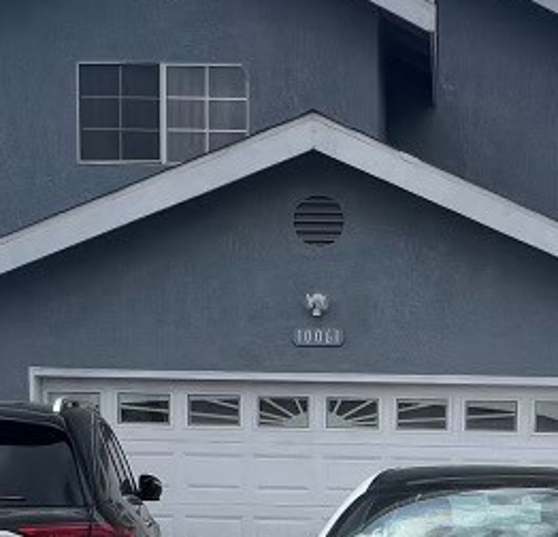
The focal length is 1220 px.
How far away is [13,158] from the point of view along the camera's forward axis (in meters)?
12.4

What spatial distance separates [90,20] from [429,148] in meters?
3.84

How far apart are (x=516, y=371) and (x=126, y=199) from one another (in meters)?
3.33

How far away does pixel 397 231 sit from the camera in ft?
31.7

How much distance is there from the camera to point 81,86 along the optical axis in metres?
12.4

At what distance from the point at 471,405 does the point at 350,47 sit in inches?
170

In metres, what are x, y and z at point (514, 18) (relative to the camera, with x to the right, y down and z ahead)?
(2.56, -2.72, 13.23)

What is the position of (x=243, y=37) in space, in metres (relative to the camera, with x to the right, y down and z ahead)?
(-0.35, -2.31, 12.28)

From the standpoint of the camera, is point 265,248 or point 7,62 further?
point 7,62

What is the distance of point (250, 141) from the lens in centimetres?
944

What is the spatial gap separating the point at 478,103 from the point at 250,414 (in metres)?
5.15

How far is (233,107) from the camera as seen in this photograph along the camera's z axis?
40.4 feet

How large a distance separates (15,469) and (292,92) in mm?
7232

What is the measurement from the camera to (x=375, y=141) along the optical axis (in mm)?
9339

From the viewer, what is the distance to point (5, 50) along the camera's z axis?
12.4 meters

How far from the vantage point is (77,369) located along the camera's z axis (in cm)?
988

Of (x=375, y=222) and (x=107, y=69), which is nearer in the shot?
(x=375, y=222)

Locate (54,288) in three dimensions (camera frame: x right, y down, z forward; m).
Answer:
(-1.81, 0.16, 9.91)

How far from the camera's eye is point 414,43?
12.6m

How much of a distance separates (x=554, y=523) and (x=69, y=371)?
5.27 m
